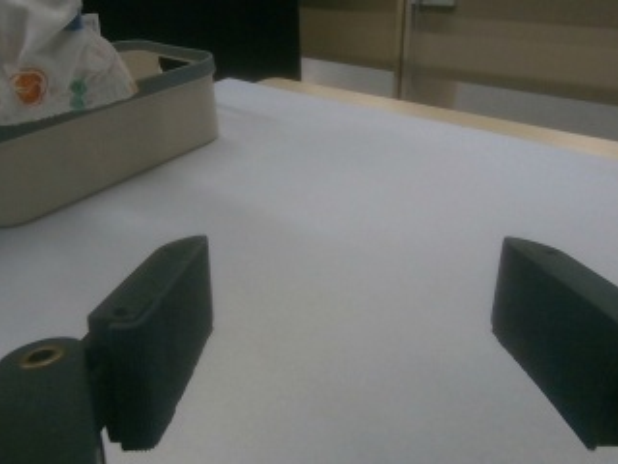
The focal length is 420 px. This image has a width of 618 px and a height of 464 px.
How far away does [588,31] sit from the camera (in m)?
1.35

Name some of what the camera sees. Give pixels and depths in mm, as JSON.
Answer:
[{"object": "basket", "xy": [70, 126], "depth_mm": 355}]

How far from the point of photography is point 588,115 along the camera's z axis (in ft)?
4.91

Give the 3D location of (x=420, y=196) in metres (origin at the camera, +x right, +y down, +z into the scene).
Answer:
(0.096, -0.031, 0.364)

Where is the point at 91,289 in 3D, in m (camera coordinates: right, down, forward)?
(-0.151, 0.040, 0.293)

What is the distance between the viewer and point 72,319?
0.27m

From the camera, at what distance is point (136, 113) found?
393mm

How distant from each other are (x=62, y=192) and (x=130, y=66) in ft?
0.81

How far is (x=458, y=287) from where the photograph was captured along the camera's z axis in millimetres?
272

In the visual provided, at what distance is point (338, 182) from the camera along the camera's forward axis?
1.289 feet

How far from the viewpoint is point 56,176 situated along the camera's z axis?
1.190 feet

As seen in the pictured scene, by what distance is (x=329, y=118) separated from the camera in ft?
1.70

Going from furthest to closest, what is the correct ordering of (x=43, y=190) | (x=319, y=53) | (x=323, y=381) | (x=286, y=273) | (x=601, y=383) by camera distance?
(x=319, y=53)
(x=43, y=190)
(x=286, y=273)
(x=323, y=381)
(x=601, y=383)

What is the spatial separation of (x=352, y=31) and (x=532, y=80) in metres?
0.79

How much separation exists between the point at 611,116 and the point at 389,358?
165.3 cm

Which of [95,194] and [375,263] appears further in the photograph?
[95,194]

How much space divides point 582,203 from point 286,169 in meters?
0.26

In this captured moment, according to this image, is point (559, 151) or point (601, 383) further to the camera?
point (559, 151)
